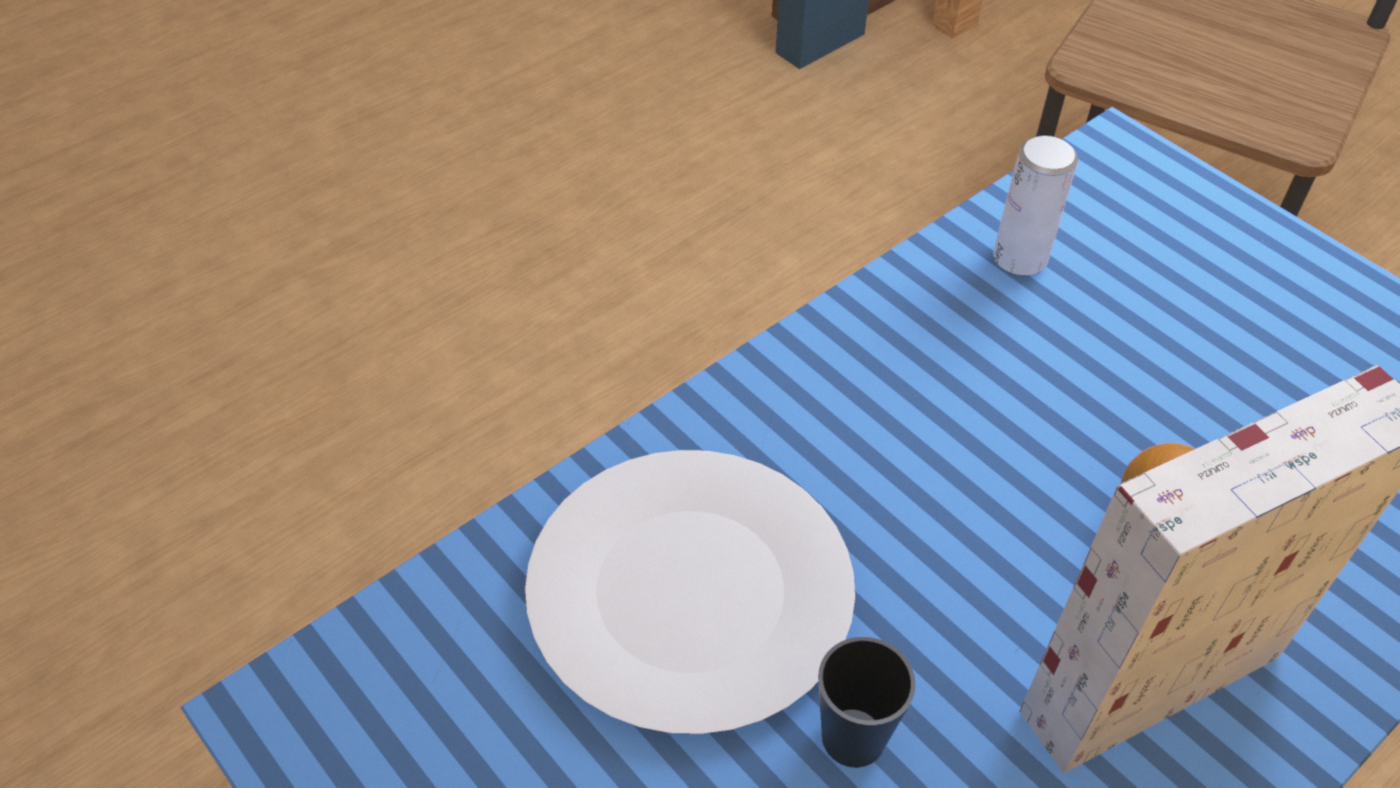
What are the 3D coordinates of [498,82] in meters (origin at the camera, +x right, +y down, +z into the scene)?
(-0.416, -0.643, 2.707)

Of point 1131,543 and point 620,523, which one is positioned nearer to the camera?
point 1131,543

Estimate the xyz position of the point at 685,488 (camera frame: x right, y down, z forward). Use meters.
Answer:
(-0.012, 0.078, 1.088)

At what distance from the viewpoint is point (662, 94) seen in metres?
2.69

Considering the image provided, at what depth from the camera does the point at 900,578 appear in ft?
3.43

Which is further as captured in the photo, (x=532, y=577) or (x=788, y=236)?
(x=788, y=236)

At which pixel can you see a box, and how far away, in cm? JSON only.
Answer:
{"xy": [1214, 565], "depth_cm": 76.5}

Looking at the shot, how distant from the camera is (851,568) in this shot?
1.03 meters

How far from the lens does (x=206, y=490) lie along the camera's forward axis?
2036 mm

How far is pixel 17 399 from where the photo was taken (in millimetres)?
2149

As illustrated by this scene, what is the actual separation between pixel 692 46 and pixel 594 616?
200.3 centimetres

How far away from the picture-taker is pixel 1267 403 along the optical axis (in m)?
1.17

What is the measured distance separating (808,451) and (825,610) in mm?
164

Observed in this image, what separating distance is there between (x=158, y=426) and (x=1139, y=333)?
1.57 metres

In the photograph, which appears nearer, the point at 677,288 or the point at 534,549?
the point at 534,549

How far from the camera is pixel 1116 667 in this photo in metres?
0.82

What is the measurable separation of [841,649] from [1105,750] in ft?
0.71

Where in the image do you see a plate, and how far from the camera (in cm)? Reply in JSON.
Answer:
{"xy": [689, 591], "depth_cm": 103.1}

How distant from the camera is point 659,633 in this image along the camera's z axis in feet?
3.30
